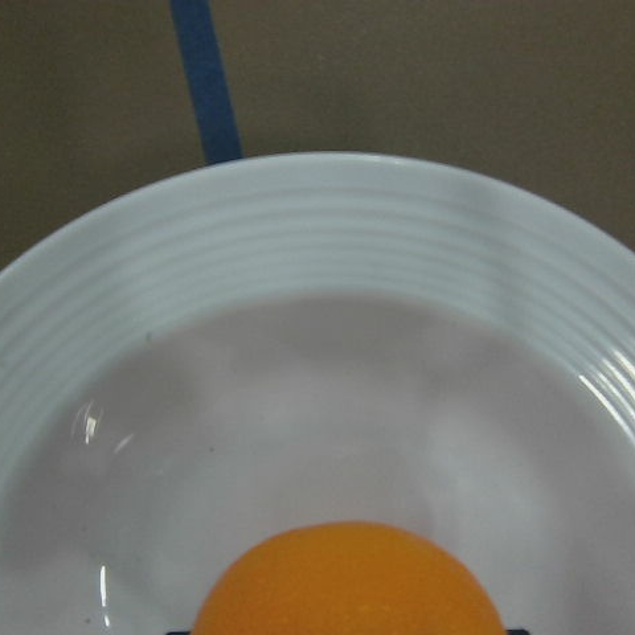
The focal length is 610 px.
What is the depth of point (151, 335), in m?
0.14
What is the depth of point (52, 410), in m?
0.14
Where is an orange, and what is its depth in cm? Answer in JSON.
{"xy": [336, 578], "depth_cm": 13.3}
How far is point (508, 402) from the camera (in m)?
0.15
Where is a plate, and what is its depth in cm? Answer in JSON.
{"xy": [261, 347], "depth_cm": 14.7}
